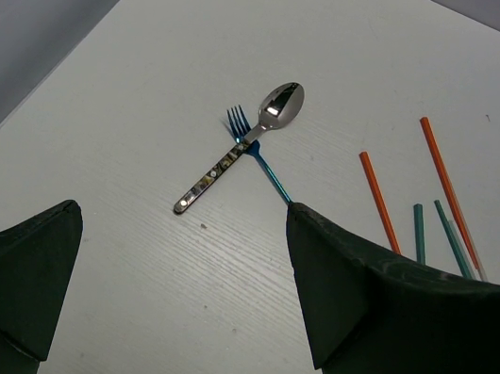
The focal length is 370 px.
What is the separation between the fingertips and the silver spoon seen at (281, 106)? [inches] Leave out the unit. 12.4
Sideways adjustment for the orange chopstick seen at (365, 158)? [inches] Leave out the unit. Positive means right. 8.0
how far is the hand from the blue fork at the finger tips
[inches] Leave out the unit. 11.9
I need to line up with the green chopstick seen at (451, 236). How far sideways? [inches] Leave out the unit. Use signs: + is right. 11.4
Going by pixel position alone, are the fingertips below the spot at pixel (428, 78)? yes
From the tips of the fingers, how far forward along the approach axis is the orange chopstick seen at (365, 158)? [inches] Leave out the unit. 8.0
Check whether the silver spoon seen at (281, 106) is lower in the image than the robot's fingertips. no
